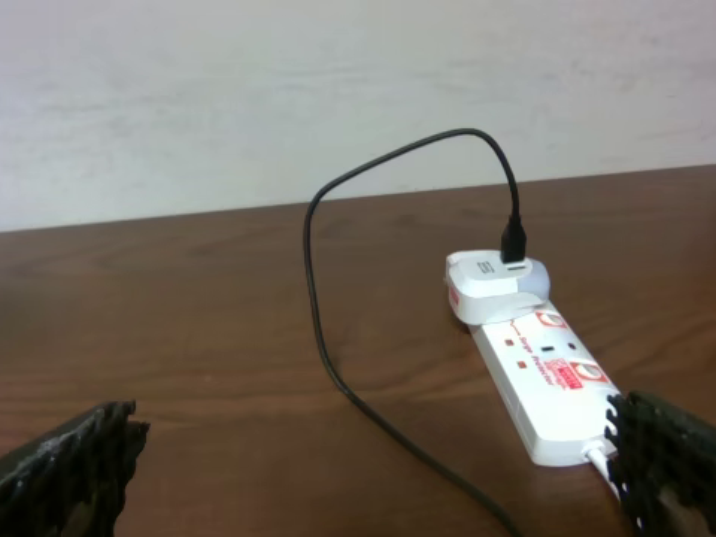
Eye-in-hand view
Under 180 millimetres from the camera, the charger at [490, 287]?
No

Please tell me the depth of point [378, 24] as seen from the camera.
524 millimetres

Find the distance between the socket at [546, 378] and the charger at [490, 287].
73 millimetres

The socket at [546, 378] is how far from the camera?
293 millimetres

